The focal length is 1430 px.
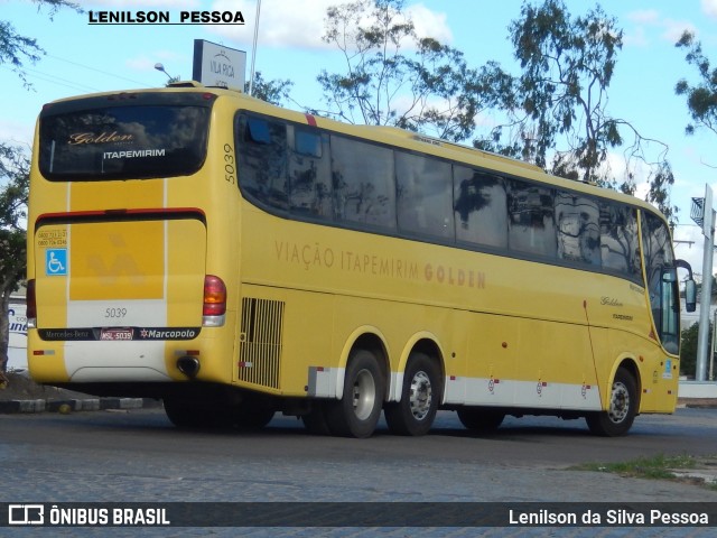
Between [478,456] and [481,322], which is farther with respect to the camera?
[481,322]

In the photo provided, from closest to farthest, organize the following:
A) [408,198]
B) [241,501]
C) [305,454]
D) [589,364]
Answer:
[241,501], [305,454], [408,198], [589,364]

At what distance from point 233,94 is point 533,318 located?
658 cm

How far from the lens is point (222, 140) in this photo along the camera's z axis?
48.9 ft

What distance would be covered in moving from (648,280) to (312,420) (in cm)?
809

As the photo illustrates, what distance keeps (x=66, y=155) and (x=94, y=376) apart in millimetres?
2470

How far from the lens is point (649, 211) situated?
2308 centimetres

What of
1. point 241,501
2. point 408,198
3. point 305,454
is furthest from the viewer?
point 408,198

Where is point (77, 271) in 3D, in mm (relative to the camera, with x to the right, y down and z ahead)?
(-3051, 30, 15523)

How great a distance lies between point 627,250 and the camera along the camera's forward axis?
22.3 meters

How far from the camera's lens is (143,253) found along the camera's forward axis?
1511 centimetres

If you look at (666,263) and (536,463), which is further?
(666,263)

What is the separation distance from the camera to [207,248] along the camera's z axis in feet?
48.4

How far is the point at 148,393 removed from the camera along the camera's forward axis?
15.8 meters

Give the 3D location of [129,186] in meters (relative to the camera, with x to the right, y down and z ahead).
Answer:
(-2.45, -0.88, 15.28)

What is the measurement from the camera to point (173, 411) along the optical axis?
18109mm

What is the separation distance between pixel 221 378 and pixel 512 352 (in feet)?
20.0

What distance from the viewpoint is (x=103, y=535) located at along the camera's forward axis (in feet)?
25.0

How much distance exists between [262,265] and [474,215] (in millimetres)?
4355

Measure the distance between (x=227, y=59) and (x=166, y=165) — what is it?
730 inches

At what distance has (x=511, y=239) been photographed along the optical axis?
19.5m

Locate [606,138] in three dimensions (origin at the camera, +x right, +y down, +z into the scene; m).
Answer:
(9.13, -4.80, 52.50)

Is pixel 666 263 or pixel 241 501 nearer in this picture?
pixel 241 501
